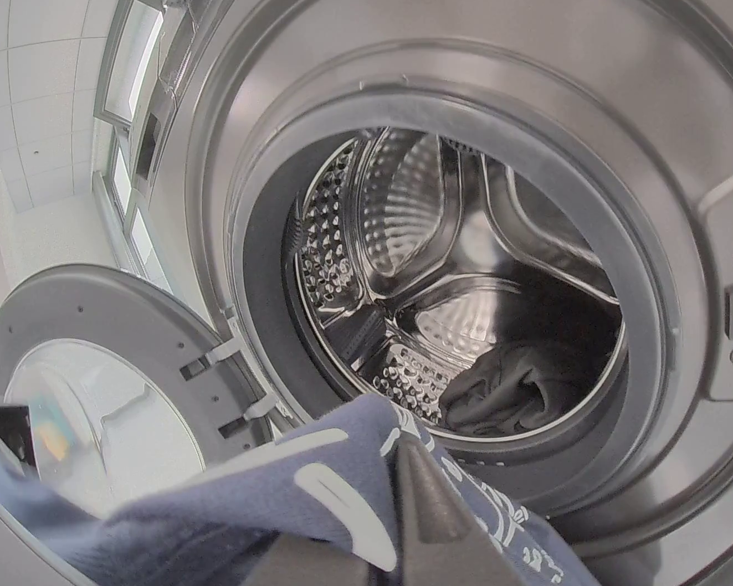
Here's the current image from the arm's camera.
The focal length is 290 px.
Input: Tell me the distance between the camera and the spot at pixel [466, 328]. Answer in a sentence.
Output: In camera coordinates, the spot at pixel [466, 328] has a depth of 48.1 centimetres.
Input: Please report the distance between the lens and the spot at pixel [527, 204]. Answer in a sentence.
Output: Measured from the camera, the spot at pixel [527, 204] is 33.6 centimetres away.
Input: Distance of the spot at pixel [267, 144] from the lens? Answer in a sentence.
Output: In this image, the depth of the spot at pixel [267, 144] is roughly 16.0 centimetres.
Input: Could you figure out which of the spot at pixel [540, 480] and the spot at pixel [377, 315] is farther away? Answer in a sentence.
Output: Depth comparison of the spot at pixel [540, 480] and the spot at pixel [377, 315]: the farther is the spot at pixel [377, 315].
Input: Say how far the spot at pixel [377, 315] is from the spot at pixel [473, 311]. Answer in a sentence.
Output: The distance from the spot at pixel [377, 315] to the spot at pixel [473, 311] is 17.1 centimetres.
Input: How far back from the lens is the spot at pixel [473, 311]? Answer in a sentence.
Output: Seen from the camera, the spot at pixel [473, 311] lies at a depth of 45.7 centimetres.
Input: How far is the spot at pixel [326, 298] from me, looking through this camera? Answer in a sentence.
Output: From where the picture was taken, the spot at pixel [326, 298] is about 50.4 centimetres away.
